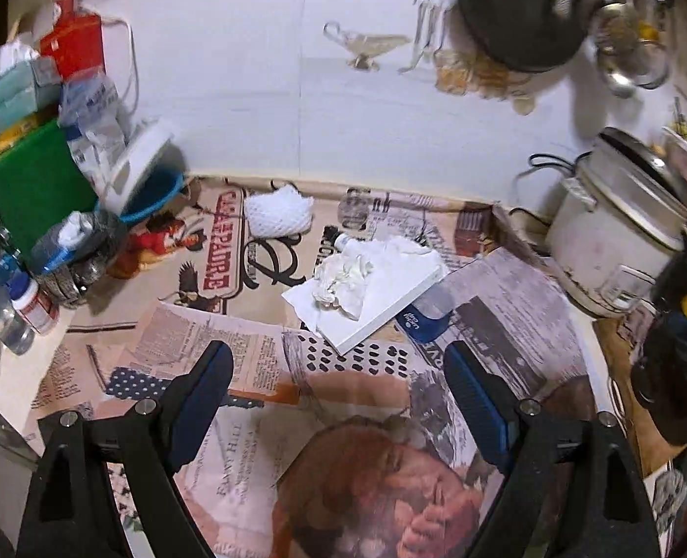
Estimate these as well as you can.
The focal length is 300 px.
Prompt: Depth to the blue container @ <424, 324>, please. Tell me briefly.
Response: 13.4 in, roughly.

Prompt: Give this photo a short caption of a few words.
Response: Robot gripper over a newspaper-covered kitchen counter

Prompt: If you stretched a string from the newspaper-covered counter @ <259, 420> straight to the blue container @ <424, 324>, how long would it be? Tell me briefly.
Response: Approximately 8.3 in.

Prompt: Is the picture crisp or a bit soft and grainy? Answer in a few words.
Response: A bit soft and grainy

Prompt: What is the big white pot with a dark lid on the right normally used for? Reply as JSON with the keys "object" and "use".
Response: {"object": "white pot with a dark lid", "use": "cooking food"}

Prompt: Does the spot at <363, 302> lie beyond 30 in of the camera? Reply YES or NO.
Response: NO

